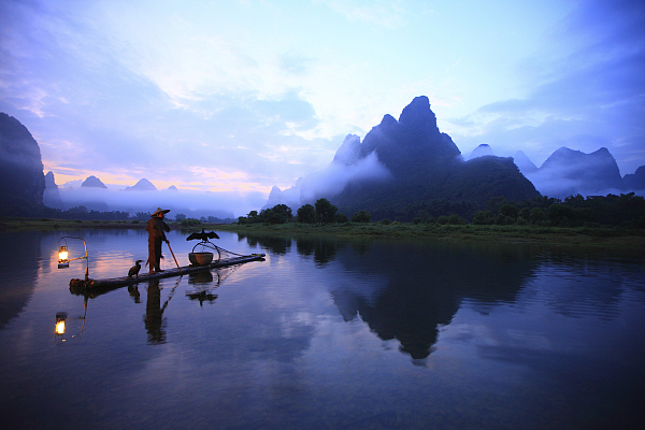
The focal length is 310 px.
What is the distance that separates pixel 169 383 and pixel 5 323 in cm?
621

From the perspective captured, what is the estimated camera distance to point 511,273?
17125 mm

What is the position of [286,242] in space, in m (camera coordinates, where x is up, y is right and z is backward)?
(-3.68, -4.84, -41.62)

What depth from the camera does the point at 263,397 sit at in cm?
483

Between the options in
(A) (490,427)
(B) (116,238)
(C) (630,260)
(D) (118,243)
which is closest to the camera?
(A) (490,427)

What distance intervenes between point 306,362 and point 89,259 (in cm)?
2120

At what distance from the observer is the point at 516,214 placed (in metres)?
72.8

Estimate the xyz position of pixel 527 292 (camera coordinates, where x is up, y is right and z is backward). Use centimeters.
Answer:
(-315, 829, -1255)

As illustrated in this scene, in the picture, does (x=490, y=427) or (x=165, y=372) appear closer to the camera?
(x=490, y=427)

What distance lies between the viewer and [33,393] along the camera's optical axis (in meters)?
4.77

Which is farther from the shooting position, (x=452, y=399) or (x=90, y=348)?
(x=90, y=348)

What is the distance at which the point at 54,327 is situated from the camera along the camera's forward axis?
771 cm

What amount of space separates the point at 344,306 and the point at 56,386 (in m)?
7.24

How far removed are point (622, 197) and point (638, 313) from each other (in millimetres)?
82190

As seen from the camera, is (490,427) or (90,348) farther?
(90,348)

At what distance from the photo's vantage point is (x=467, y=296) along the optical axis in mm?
11805

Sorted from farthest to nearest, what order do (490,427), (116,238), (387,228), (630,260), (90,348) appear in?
(387,228)
(116,238)
(630,260)
(90,348)
(490,427)

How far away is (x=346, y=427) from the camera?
4121 mm

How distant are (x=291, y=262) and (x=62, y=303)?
12892mm

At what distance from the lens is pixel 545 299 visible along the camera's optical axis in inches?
454

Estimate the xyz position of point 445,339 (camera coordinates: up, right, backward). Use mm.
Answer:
(-2968, 2942, -7410)

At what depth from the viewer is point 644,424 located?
441 cm

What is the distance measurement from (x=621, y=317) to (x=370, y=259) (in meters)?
14.4
